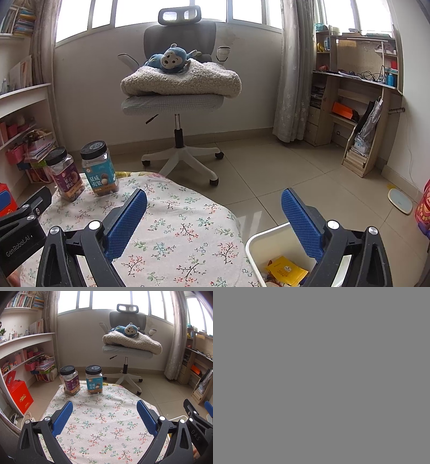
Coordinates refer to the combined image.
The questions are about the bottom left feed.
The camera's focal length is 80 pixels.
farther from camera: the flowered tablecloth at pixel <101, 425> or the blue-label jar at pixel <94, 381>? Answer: The blue-label jar
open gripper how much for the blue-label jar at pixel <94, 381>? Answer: About 9.3 centimetres
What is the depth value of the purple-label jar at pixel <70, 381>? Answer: About 43.4 centimetres
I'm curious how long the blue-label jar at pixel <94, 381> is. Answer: About 17.7 centimetres
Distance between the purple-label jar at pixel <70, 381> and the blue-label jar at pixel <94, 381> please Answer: About 13.7 centimetres
